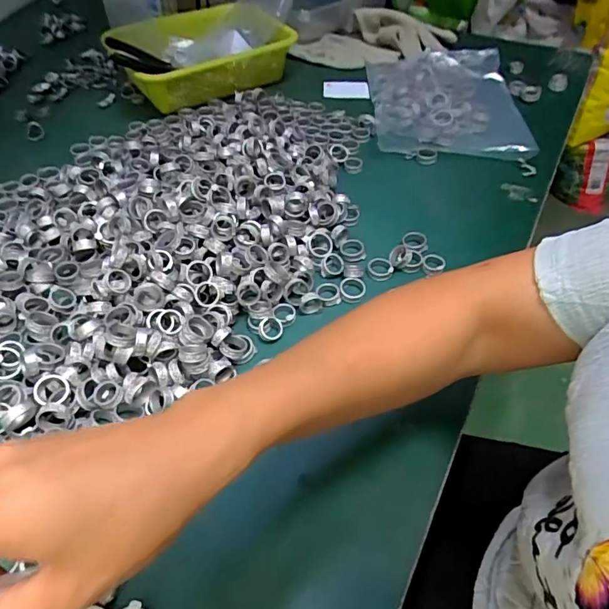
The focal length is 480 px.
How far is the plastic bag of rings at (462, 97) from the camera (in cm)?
73.9
